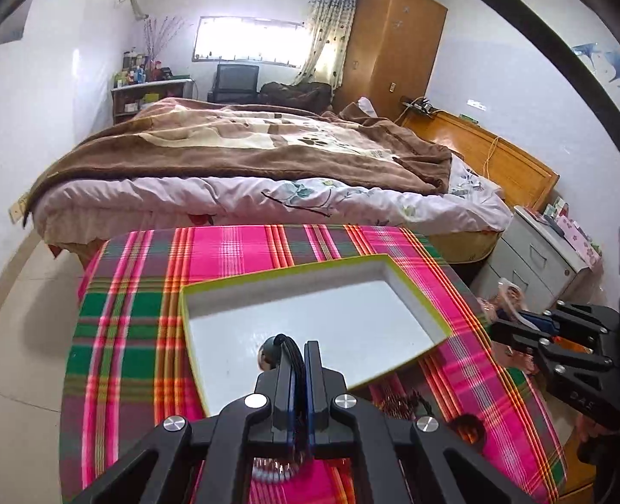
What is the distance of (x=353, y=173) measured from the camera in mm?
926

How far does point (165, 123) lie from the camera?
2.925ft

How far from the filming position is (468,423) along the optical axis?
0.206 m

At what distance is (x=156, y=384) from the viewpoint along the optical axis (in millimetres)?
190

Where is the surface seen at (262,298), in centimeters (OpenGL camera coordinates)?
(-5.4, -5.4, -29.9)

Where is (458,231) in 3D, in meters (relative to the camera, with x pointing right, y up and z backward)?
(0.589, 0.093, -0.929)

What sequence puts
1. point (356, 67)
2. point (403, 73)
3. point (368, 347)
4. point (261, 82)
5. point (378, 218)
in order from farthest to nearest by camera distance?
point (261, 82) → point (356, 67) → point (403, 73) → point (378, 218) → point (368, 347)

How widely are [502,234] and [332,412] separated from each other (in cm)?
124.9

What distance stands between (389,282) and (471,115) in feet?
6.178

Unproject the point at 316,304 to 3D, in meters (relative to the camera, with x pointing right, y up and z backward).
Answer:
(0.008, -0.063, -0.311)

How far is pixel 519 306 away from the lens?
0.532 feet

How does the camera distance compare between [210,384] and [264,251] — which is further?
[264,251]

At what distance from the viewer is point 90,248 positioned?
0.533m

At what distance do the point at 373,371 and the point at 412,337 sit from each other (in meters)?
0.081

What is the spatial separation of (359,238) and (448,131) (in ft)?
5.763

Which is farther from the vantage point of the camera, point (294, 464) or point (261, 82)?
point (261, 82)

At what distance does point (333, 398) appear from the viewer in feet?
0.254

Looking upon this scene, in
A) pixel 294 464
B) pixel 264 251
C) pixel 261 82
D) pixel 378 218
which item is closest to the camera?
pixel 294 464

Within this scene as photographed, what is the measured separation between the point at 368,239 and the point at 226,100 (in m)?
2.486

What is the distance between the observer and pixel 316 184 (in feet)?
2.404

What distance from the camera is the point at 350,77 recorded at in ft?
7.055

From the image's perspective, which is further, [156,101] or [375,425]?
[156,101]

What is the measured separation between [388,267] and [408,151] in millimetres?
1312
